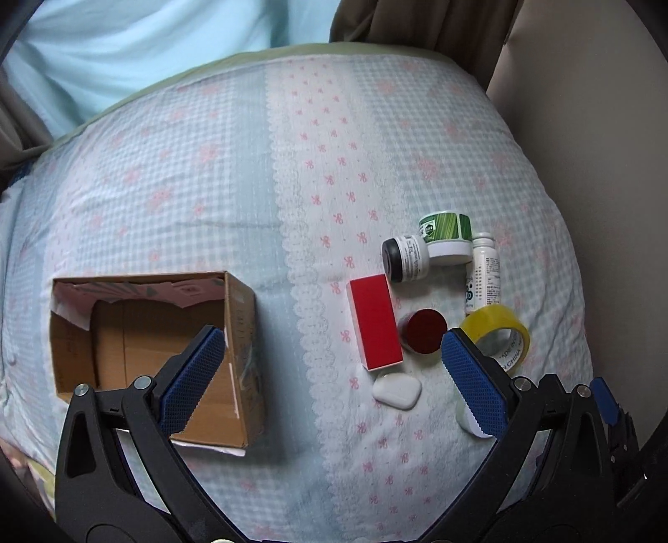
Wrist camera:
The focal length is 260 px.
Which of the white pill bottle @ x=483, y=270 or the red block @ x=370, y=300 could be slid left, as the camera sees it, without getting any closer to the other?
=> the red block
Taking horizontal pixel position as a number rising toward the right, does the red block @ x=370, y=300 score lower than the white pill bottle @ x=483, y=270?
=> yes
